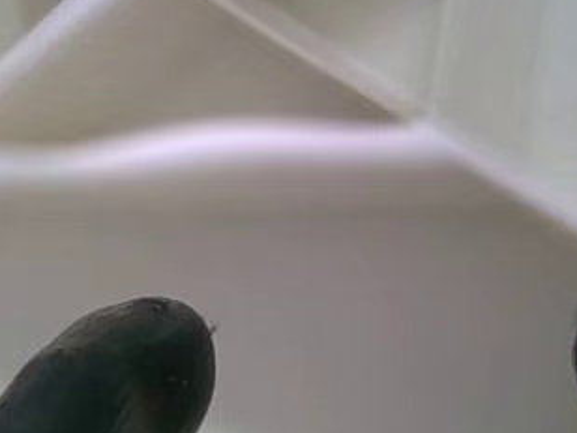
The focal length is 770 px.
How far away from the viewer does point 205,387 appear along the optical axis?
0.102m

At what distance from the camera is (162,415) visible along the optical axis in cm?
8.4

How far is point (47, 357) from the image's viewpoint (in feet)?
0.258

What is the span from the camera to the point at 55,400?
0.223 ft

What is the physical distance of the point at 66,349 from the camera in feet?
0.263
